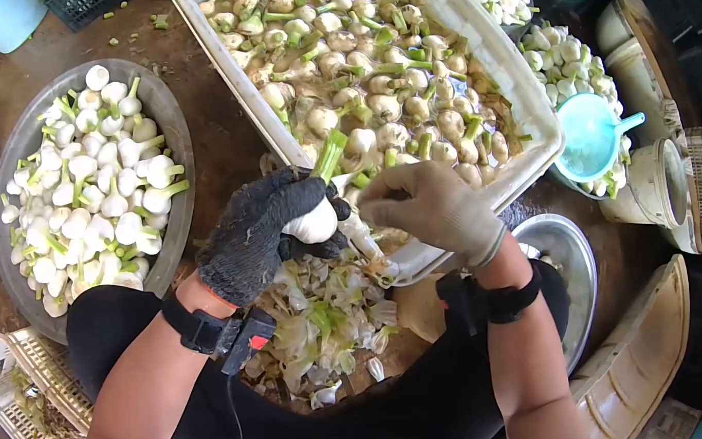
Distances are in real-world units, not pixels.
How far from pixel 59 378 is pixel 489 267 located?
893mm

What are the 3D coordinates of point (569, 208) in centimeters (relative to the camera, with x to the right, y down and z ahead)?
(79.7, -6.0, 94.3)

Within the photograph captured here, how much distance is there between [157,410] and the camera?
8.07 inches

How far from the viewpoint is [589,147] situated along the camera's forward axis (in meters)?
0.684

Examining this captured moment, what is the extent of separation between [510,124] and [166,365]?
2.314 ft

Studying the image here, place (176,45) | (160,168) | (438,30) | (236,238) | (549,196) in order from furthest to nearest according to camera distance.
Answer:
(549,196)
(176,45)
(438,30)
(160,168)
(236,238)

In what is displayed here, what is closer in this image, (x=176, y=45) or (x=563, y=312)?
(x=563, y=312)

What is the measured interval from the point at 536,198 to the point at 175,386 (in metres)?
1.072

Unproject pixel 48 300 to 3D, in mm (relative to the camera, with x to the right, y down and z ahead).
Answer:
(-691, 170, 451)

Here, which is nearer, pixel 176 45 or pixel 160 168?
pixel 160 168

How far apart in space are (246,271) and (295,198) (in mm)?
68

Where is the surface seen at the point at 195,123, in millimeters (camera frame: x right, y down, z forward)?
(-389, -256, 712)

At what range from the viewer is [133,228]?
1.585 feet

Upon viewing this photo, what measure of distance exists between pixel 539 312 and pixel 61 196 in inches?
30.36

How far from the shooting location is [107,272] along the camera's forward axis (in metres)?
0.477

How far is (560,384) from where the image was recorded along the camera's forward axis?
0.769 ft

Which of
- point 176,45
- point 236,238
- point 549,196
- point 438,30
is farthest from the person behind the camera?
point 549,196

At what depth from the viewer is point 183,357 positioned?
220 millimetres

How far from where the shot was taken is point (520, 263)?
0.252 m

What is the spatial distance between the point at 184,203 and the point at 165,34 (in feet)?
2.091

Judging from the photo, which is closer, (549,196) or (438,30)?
(438,30)

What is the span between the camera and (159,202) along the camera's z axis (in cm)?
51.6

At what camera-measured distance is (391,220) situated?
296mm
